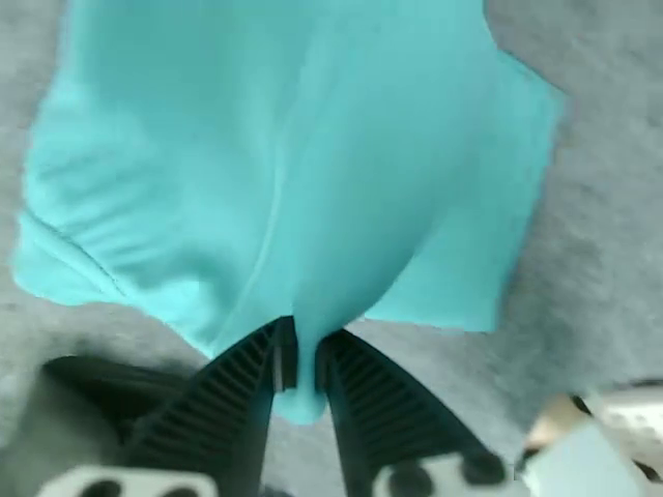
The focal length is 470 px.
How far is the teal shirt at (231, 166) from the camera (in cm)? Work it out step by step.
Actual size ≈ 21.3 cm
Edges: (38, 113), (519, 247)
Size in the image = sqrt((519 - 38)^2 + (247 - 113)^2) = 499 px
Distance from the camera = focal length * actual size / size in the image = 470 * 21.3 / 499 = 20.1 cm
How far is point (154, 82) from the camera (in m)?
0.180
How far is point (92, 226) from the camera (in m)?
0.194
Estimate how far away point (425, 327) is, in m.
0.228
